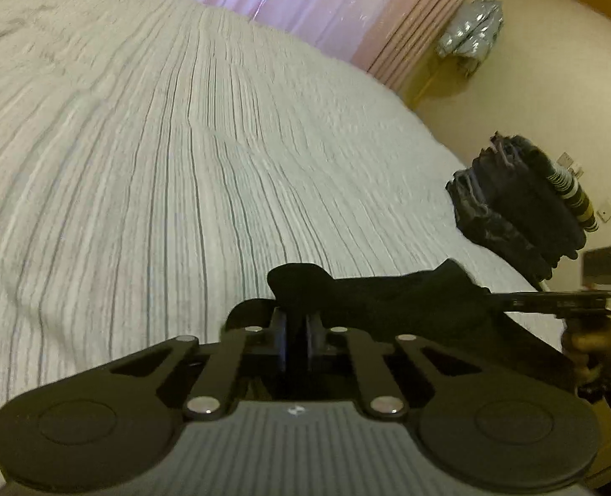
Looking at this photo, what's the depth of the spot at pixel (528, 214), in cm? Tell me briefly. 59.4 centimetres, roughly.
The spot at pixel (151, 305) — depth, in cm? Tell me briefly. Roughly 15.3 centimetres from the viewpoint.
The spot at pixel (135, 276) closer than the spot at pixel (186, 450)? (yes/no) no
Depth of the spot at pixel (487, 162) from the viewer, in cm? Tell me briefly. About 67.2 centimetres from the camera.
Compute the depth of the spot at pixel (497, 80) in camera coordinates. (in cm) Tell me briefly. Around 171.8 centimetres.
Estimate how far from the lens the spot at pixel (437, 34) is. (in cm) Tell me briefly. The camera is 173.8 centimetres from the spot at pixel (437, 34).
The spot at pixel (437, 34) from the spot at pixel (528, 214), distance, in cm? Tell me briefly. Roughly 191.3 centimetres.
